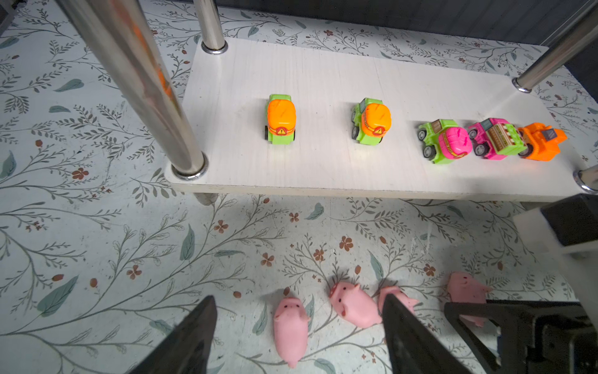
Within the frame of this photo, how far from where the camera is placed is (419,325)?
7.4 centimetres

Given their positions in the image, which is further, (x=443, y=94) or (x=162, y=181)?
(x=443, y=94)

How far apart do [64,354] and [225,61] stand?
300mm

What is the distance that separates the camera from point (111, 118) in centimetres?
26.8

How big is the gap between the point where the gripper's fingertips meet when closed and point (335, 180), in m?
0.13

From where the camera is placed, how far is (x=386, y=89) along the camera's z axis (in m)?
0.27

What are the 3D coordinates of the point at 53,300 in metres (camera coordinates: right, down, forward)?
(-0.219, 0.094, 0.186)

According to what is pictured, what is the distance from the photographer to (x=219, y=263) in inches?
8.61

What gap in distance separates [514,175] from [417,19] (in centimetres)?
42.6

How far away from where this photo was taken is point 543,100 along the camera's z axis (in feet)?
1.44

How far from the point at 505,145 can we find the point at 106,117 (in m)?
0.47

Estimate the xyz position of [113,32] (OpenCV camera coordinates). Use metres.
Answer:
(-0.077, -0.060, 0.087)

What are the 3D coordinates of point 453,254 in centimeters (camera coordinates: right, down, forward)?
(19.4, 7.9, 26.4)

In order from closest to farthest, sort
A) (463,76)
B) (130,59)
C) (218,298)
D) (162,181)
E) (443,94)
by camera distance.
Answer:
(130,59) → (218,298) → (162,181) → (443,94) → (463,76)

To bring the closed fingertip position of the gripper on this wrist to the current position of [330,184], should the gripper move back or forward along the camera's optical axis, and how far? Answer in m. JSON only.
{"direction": "forward", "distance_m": 0.109}

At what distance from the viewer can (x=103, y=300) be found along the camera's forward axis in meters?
0.19

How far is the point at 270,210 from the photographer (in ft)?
0.82

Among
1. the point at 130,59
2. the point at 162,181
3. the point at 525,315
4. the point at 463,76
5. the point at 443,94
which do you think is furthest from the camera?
the point at 463,76

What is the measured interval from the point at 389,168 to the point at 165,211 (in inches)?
9.73

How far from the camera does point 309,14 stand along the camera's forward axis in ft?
1.44

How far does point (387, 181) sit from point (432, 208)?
0.12 m

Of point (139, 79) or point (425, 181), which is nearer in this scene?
point (139, 79)

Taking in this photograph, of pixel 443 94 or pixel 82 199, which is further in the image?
pixel 443 94

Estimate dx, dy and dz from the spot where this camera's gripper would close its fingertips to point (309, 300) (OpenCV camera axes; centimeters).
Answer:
(1.1, 5.9, 12.4)

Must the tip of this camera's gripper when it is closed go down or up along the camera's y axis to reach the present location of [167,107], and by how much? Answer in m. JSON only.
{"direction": "up", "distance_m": 0.096}

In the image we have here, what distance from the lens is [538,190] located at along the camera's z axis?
24.2 cm

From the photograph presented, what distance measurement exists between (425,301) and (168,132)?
29.2 cm
